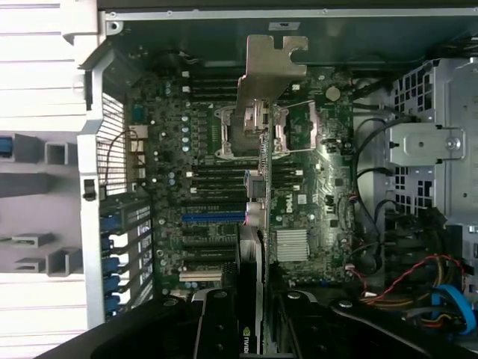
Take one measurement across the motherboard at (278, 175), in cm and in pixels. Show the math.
Actual size ≈ 28.5 cm
Edges: (148, 187), (350, 169)
Size in the image = √((350 − 148)² + (187 − 169)²) = 203 px
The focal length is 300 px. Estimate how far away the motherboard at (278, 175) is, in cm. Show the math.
Depth = focal length × actual size / size in the image = 300 × 28.5 / 203 = 42.1 cm
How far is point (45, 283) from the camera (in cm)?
43.2
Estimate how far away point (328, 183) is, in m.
0.413
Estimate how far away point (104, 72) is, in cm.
27.8
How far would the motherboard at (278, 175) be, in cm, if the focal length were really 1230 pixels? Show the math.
Depth = focal length × actual size / size in the image = 1230 × 28.5 / 203 = 172.7 cm
